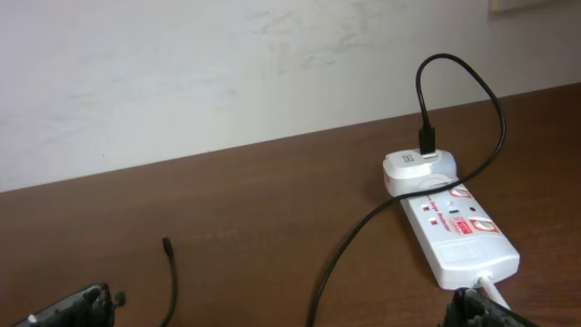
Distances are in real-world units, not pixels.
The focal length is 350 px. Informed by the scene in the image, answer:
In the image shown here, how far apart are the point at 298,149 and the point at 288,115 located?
2.93 inches

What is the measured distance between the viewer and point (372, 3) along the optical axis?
53.4 cm

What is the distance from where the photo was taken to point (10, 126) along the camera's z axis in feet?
2.001

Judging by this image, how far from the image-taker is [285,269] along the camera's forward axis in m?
0.345

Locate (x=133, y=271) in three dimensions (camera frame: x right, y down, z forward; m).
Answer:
(-0.176, 0.121, 0.385)

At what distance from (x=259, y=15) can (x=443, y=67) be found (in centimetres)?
30.7

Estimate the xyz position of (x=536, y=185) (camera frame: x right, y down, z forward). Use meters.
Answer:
(0.267, 0.024, 0.384)

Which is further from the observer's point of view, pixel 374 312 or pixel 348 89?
pixel 348 89

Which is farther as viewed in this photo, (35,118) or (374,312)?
(35,118)

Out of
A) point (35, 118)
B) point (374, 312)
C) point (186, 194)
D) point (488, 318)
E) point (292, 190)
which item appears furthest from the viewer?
point (35, 118)

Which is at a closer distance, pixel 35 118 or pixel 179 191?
pixel 179 191

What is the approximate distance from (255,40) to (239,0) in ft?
0.201

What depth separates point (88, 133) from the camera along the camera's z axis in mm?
620

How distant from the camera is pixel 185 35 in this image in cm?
54.9

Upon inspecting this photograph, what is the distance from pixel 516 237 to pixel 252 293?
0.250m

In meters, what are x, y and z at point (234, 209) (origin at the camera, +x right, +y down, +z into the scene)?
(-0.074, 0.060, 0.456)

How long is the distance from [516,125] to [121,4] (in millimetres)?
608

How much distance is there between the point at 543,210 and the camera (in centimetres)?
34.8

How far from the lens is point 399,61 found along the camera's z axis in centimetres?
57.3

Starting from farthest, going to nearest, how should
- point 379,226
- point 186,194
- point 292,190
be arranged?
1. point 186,194
2. point 292,190
3. point 379,226

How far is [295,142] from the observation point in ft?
1.972

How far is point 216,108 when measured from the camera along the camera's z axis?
1.982 feet

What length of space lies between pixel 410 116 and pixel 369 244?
12.68 inches
